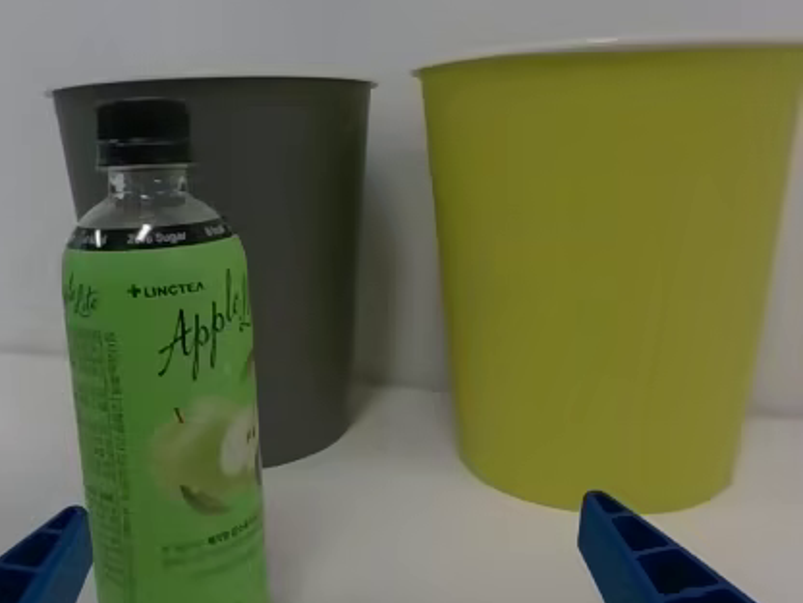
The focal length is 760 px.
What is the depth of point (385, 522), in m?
0.39
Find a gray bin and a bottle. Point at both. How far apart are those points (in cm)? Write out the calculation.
Gray bin: at (290, 172), depth ≈ 41.3 cm
Bottle: at (155, 302), depth ≈ 23.3 cm
Gap across the image ≈ 7.6 cm
Depth gap = 41.3 - 23.3 = 18.0 cm
Distance = sqrt(gap across the image^2 + depth gap^2) = sqrt(7.6^2 + 18.0^2) = 19.5 cm
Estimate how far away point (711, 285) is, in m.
0.36
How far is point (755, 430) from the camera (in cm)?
48.3
